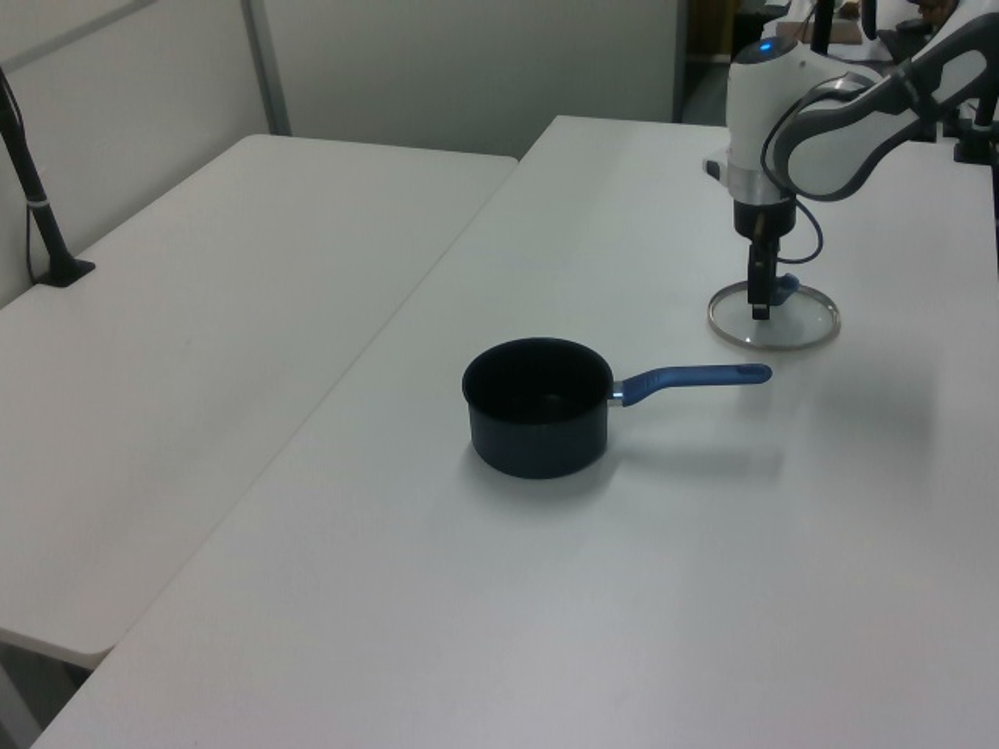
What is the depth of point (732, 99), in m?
1.08
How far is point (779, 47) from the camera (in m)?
1.04
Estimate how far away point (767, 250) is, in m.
1.19
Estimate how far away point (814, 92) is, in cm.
103.9
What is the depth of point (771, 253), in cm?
119.8
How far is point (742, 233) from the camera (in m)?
1.19
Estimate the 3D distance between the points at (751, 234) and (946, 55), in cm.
33.3
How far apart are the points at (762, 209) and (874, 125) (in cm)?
23.8
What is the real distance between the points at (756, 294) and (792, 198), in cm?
12.5
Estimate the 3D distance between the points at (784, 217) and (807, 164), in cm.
17.9
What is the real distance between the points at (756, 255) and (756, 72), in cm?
23.8
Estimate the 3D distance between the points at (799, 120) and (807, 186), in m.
0.07
